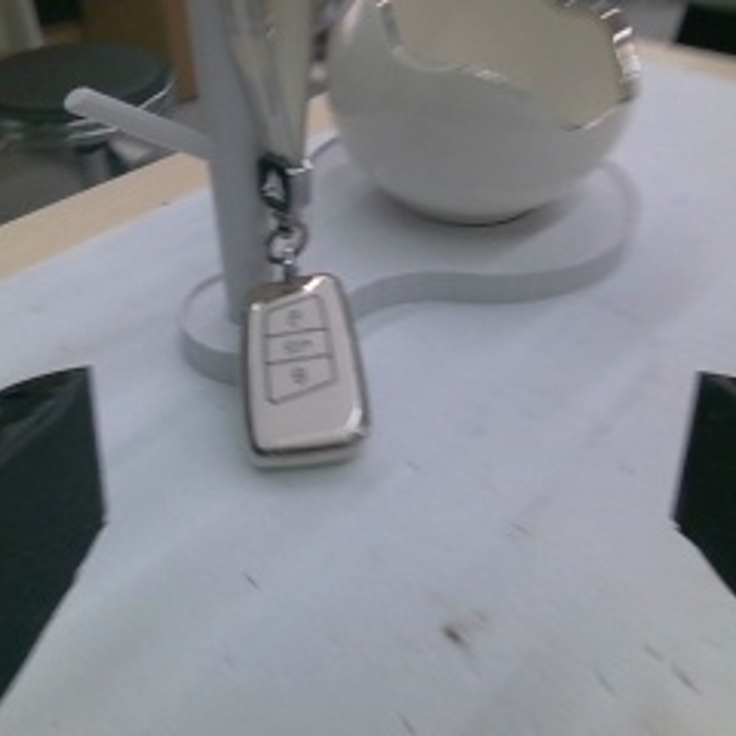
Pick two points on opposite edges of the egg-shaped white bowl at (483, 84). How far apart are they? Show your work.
Physical size: about 11.9 cm
Opposite edges: (335, 111), (627, 111)
Apparent size = 627 - 335 = 292 px
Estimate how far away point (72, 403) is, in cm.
9.1
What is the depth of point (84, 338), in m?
0.273
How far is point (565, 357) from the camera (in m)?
0.263
